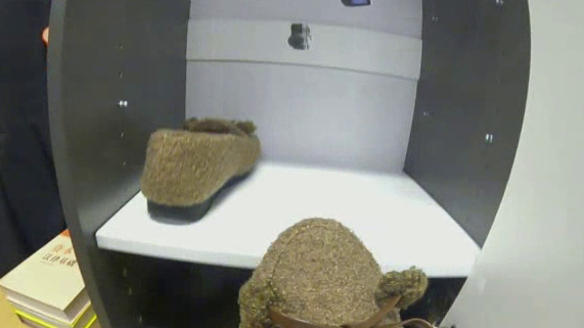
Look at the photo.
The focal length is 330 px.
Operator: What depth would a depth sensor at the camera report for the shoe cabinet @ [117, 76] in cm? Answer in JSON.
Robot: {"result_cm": 25.2}
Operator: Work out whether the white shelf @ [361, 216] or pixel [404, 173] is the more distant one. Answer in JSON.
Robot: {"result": "pixel [404, 173]"}
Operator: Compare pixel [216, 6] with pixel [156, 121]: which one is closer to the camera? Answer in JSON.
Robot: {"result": "pixel [156, 121]"}
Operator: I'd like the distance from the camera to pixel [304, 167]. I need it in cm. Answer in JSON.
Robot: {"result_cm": 47.3}
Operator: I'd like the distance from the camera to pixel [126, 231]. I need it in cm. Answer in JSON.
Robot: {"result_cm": 24.2}
